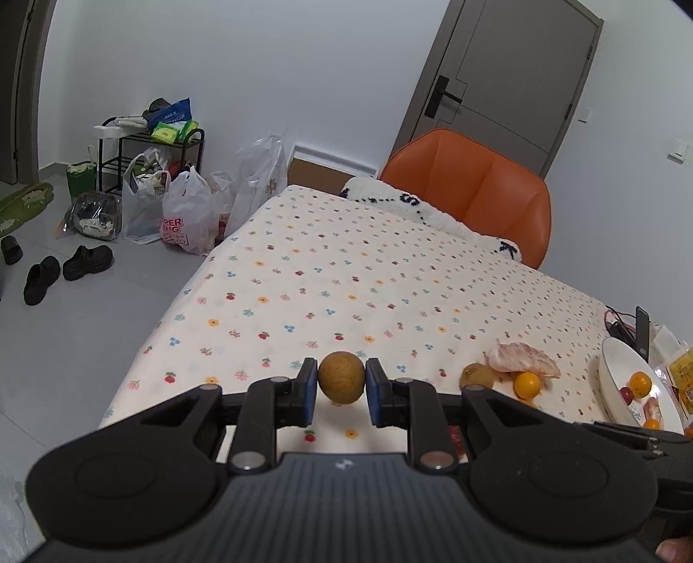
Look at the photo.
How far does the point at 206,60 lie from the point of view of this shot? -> approx. 1.28 m
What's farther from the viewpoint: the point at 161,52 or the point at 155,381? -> the point at 161,52
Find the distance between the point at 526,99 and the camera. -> approx. 1.31 m
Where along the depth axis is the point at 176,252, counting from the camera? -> approx. 1.40 m
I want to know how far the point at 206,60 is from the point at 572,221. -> approx. 2.05 m
